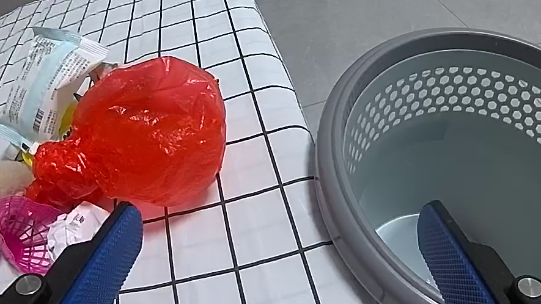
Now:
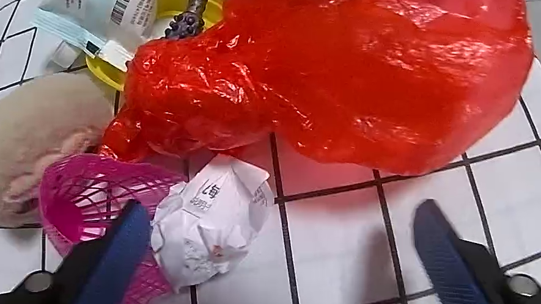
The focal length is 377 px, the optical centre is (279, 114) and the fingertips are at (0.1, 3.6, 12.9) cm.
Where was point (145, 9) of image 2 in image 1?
[51, 124]
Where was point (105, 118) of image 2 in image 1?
[28, 184]
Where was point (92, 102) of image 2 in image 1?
[26, 175]
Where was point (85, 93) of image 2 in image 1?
[22, 170]
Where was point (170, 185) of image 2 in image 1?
[59, 216]
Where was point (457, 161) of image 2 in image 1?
[215, 202]
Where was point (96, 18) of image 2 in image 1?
[26, 129]
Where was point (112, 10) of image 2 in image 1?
[33, 124]
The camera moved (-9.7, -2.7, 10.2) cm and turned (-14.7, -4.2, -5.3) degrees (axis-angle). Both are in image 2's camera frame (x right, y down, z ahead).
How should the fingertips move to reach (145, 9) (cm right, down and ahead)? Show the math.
In image 1: (51, 124)
Lens distortion: too large to triangulate
Depth by eye ≈ 16.2 cm
Right of the camera ≈ -6.2 cm
Down from the camera ≈ -4.9 cm
From the fingertips = (right, down, depth) − fingertips = (-6.2, -4.9, 16.2) − (0.1, 3.6, 12.9) = (-6.3, -8.5, 3.3) cm
Between the fingers? no
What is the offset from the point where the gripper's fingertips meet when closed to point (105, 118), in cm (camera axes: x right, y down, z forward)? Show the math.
In image 1: (28, 184)
Lens distortion: too large to triangulate
Depth by eye ≈ 13.7 cm
Right of the camera ≈ -6.9 cm
Down from the camera ≈ 0.2 cm
From the fingertips = (right, down, depth) − fingertips = (-6.9, 0.2, 13.7) − (0.1, 3.6, 12.9) = (-7.0, -3.4, 0.8) cm
Between the fingers? no
